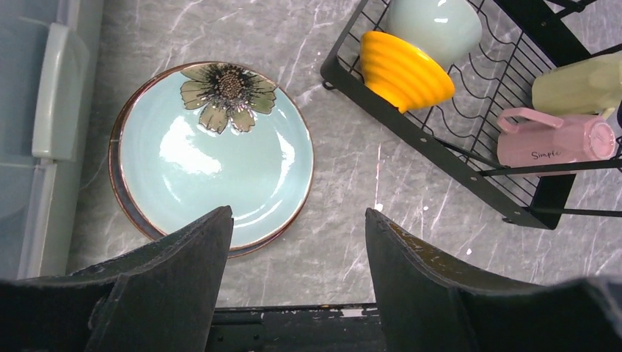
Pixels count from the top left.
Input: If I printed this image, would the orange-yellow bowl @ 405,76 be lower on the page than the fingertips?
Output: No
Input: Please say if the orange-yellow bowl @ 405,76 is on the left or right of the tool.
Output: Right
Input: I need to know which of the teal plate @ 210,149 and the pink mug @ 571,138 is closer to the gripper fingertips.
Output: The teal plate
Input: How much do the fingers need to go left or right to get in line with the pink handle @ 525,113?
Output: Right by 29.4 centimeters
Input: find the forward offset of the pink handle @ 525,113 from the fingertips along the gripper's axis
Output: Around 25.7 centimeters
